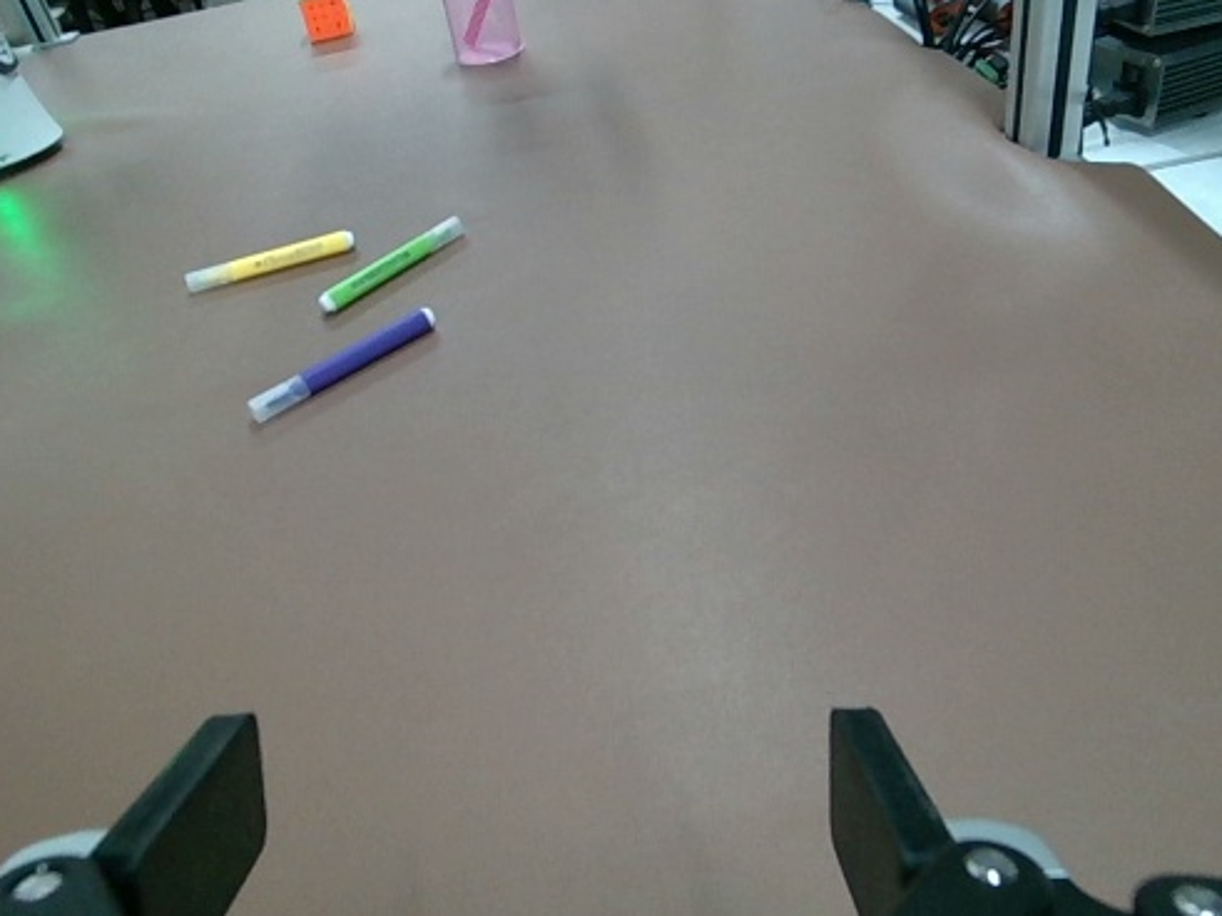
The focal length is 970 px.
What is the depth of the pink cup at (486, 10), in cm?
112.9
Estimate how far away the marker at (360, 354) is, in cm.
61.4
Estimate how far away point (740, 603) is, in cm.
41.6
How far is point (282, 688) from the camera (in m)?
0.418
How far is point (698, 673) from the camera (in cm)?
39.0
